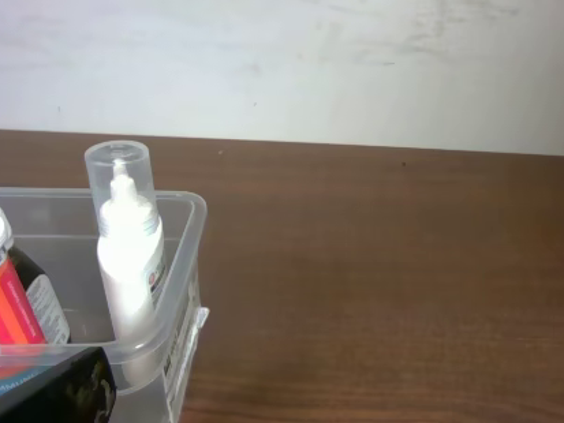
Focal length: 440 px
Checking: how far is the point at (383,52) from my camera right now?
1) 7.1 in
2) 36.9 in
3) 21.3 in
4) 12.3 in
3
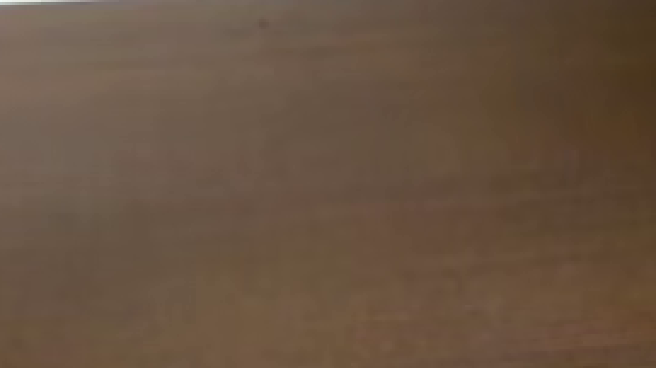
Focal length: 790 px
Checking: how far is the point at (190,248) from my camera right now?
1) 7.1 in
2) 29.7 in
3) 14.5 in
3
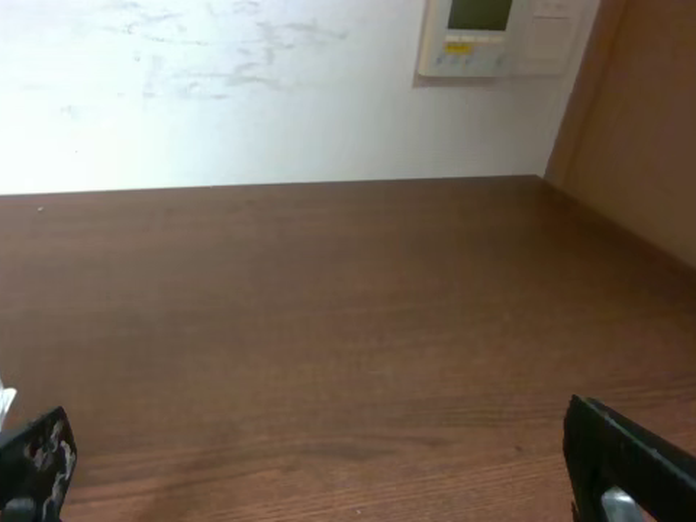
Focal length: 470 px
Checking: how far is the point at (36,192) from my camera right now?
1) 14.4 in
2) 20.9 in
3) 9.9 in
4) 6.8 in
2
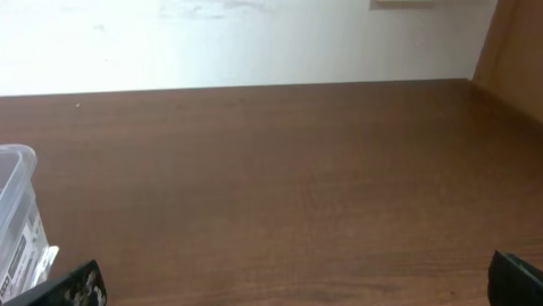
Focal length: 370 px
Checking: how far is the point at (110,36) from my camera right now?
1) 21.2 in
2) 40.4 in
1
